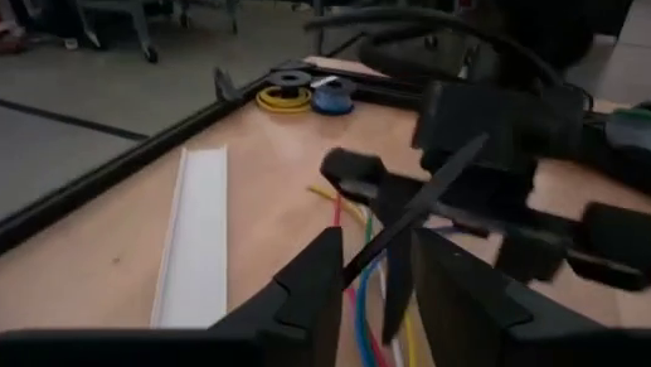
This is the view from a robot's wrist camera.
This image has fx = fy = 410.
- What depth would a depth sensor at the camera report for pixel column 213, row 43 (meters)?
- 3.5 m
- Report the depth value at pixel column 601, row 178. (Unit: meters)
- 0.4 m
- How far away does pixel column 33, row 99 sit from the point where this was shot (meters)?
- 2.5 m
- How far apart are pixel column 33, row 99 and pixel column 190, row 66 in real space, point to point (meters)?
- 1.0 m
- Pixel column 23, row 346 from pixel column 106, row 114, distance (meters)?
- 2.6 m
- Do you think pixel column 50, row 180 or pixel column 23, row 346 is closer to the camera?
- Pixel column 23, row 346
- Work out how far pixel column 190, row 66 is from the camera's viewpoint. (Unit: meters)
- 3.0 m
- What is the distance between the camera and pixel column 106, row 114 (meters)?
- 2.3 m
